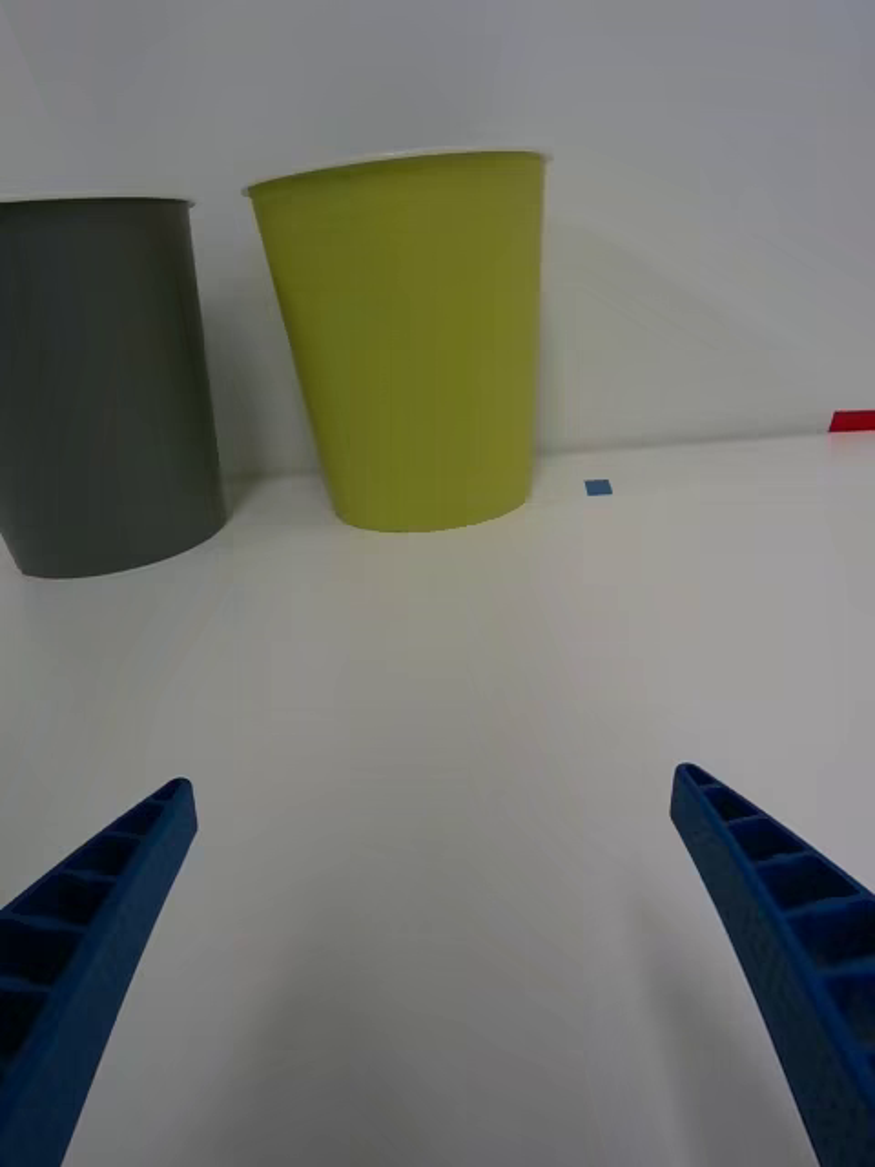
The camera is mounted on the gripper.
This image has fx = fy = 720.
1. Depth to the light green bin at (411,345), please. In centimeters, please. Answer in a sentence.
The light green bin at (411,345) is at a depth of 44.4 centimetres.
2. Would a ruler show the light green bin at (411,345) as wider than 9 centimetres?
Yes.
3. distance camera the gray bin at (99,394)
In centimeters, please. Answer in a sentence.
The gray bin at (99,394) is at a depth of 44.6 centimetres.
